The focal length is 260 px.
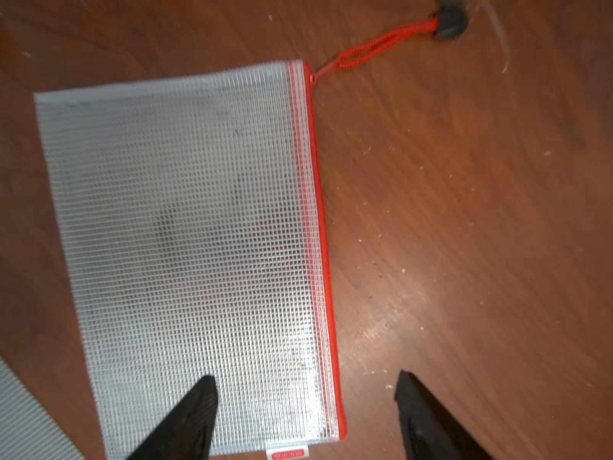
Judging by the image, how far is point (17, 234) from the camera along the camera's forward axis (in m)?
0.181

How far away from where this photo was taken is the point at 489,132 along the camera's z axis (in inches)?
6.61

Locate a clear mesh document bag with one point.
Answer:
(186,239)

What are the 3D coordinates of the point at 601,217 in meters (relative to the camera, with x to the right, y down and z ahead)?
(0.201, -0.008, 0.171)

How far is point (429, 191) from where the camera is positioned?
0.565ft

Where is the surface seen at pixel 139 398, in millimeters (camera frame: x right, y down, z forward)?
(-122, 115, 188)

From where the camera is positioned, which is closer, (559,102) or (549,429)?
(559,102)

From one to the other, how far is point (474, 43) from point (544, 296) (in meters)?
0.167

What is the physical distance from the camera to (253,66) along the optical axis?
16.7 cm

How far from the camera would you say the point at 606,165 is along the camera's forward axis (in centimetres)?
16.8

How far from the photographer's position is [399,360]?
0.183 metres

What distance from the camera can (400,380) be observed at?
90 mm

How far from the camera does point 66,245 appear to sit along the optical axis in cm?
18.0

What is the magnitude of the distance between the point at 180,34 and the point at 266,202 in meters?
0.114

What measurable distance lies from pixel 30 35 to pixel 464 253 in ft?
1.036

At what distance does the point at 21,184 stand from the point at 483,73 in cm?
31.4
